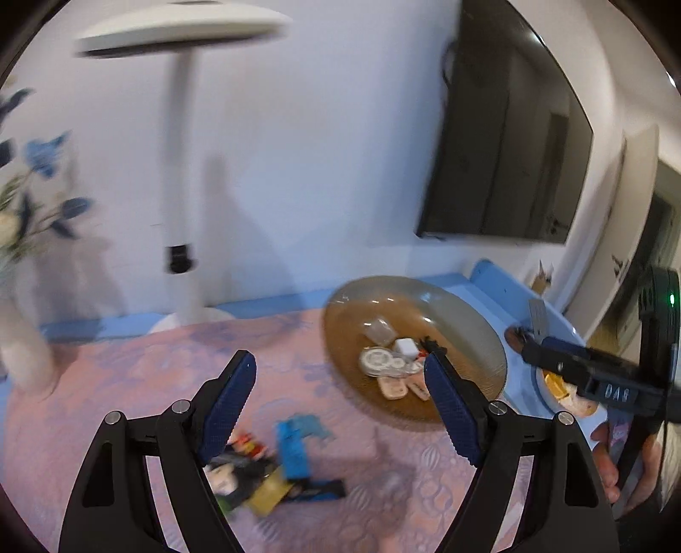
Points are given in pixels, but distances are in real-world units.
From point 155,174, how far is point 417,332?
473 millimetres

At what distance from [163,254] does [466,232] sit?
525 mm

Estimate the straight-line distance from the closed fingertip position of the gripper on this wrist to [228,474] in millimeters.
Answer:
179

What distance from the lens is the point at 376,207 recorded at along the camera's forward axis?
0.464 metres

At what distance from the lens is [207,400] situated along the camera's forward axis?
0.240 feet

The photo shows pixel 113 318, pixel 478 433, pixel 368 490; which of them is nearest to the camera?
pixel 478 433

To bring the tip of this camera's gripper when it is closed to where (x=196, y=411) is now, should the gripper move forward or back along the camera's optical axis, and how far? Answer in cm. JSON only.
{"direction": "back", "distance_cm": 6.3}

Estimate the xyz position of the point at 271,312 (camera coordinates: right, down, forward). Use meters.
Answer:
(-0.114, 0.048, 0.440)

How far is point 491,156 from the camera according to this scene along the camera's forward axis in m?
0.377

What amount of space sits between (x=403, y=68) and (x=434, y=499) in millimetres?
605

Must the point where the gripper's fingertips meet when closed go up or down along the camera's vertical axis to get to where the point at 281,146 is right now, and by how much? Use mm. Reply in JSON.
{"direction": "up", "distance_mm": 232}

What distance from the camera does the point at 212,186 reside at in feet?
1.058

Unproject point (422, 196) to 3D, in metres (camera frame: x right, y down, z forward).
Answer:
(0.171, -0.176, 0.491)

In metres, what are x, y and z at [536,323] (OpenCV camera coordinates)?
(0.405, 0.081, 0.416)

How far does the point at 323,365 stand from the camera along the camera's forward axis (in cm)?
34.7

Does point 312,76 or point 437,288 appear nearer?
point 312,76

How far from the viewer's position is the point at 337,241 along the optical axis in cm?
47.1

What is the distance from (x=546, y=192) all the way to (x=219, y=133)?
0.792 meters

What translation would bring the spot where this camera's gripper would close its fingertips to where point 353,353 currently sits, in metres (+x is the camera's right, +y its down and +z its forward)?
(0.022, 0.062, 0.224)

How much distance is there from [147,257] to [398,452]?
43.7 centimetres

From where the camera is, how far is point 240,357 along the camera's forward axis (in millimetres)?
101

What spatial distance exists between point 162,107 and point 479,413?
0.415 m

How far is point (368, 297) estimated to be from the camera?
1.329 ft

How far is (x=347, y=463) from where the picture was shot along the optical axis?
0.233 m

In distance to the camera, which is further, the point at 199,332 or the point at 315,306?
the point at 315,306

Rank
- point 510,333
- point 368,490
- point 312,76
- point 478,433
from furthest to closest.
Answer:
1. point 510,333
2. point 312,76
3. point 368,490
4. point 478,433
